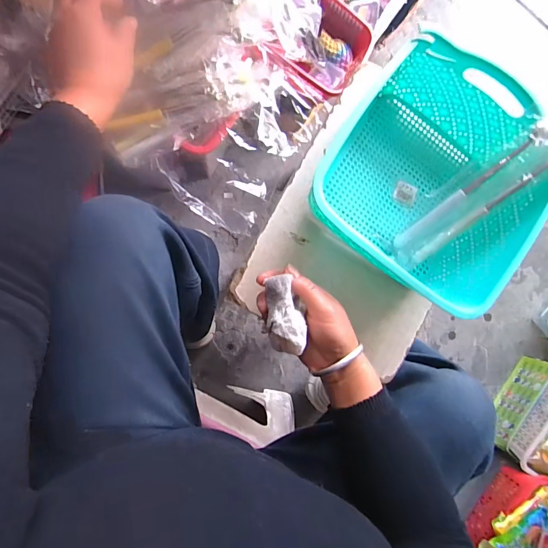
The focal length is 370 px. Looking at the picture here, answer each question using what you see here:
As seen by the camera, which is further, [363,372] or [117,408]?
[117,408]

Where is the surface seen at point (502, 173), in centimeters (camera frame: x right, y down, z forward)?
(23.6, -10.4, 37.0)

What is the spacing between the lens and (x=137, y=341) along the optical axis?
16.36 inches

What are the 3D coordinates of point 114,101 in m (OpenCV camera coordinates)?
(-0.156, -0.169, 0.374)

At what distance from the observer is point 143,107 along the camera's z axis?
0.513 m

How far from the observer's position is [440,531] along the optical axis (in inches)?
12.91

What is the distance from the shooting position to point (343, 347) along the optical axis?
0.360 m

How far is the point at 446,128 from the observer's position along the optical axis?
1.450ft

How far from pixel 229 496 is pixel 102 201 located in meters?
0.348

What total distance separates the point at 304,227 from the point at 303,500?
0.300 m

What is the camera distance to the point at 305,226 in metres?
0.435

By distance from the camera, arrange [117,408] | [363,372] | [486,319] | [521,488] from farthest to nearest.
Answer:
1. [486,319]
2. [521,488]
3. [117,408]
4. [363,372]

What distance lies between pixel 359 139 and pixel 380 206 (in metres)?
0.083

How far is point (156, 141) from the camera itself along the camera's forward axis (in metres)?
0.539

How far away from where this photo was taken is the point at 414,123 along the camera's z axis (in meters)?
0.440

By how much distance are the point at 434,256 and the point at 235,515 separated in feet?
1.235

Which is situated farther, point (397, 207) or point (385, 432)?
point (397, 207)

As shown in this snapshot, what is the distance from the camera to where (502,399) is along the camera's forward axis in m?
0.908

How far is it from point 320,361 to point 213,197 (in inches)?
23.06

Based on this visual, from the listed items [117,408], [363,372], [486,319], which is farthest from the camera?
[486,319]

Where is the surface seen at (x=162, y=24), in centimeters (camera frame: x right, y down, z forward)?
(-13.3, -30.0, 45.7)

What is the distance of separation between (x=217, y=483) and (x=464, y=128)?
50.2cm
